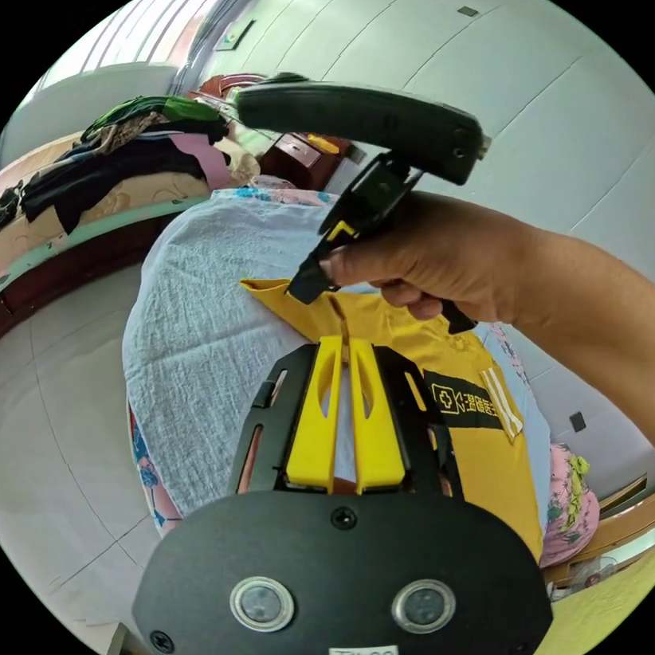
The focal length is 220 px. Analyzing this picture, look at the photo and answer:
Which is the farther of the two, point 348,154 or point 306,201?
point 348,154

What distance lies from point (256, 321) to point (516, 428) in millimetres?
748

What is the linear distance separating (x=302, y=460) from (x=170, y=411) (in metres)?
0.191

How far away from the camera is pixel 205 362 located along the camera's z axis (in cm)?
22.8

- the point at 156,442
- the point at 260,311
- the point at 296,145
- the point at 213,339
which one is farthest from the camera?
the point at 296,145

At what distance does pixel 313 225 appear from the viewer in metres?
0.522

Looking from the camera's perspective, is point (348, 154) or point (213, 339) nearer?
point (213, 339)

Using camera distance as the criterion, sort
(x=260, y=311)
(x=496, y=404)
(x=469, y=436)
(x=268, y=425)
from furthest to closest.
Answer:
(x=496, y=404) → (x=469, y=436) → (x=260, y=311) → (x=268, y=425)

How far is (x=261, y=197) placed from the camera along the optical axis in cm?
51.3

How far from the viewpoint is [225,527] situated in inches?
1.54

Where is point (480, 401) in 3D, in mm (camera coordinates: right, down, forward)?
(372, 176, 451)

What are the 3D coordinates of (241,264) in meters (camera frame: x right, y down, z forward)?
(-0.138, -0.101, 0.342)

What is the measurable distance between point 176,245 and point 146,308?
13.4 centimetres

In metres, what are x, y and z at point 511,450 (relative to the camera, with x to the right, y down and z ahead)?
(0.492, 0.323, 0.415)

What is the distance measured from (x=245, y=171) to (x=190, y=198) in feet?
1.265

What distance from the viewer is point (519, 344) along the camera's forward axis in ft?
3.276

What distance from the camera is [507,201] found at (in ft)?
2.637

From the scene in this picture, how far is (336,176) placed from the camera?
51.48 inches

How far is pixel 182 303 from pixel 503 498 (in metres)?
0.697

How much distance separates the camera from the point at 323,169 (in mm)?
1217

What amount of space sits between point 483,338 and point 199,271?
2.923 ft

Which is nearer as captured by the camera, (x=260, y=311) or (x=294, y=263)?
(x=260, y=311)

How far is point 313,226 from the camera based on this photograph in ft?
1.710
